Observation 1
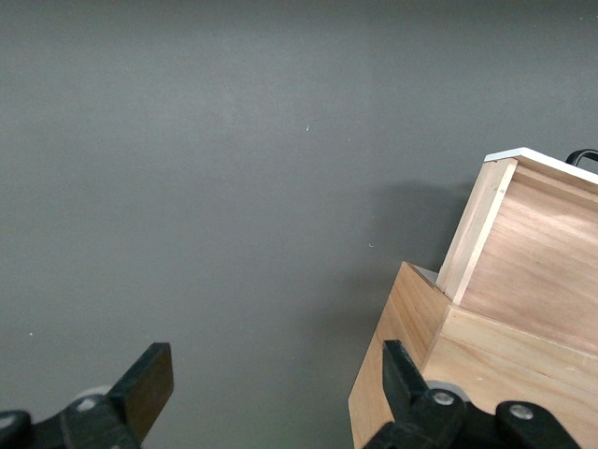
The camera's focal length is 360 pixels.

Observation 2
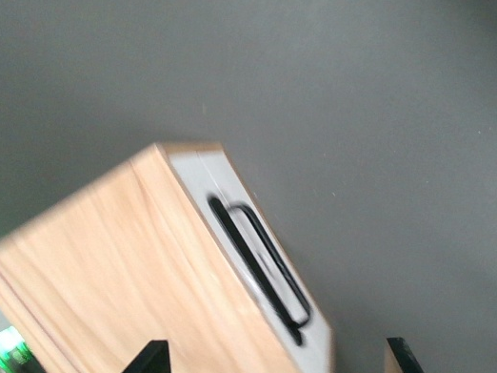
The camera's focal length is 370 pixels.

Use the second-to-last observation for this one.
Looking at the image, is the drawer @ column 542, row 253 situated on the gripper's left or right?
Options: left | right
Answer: right
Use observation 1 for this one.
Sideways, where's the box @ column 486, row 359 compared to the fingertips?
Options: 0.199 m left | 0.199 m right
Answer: 0.199 m right
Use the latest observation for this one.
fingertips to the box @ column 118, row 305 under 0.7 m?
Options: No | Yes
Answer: Yes
